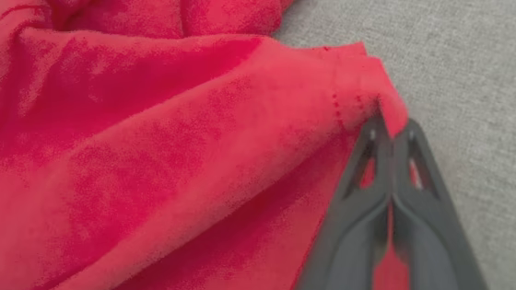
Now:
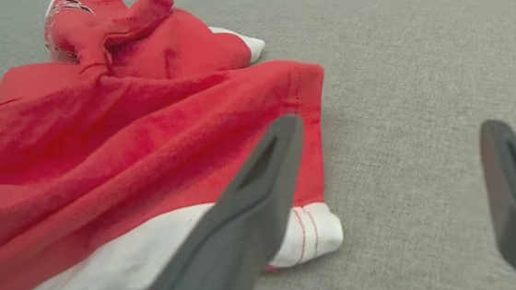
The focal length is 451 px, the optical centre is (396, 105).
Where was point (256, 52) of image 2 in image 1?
out of view
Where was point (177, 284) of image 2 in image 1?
on the gripper
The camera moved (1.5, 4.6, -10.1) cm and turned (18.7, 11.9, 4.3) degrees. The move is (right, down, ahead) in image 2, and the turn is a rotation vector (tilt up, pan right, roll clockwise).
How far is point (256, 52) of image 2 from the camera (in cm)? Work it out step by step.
In image 1: out of view, so can't triangulate
Depth by eye ≈ 30.8 cm
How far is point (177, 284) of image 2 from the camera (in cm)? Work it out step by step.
In image 1: it moves with the camera, so can't triangulate
Depth by eye ≈ 6.5 cm
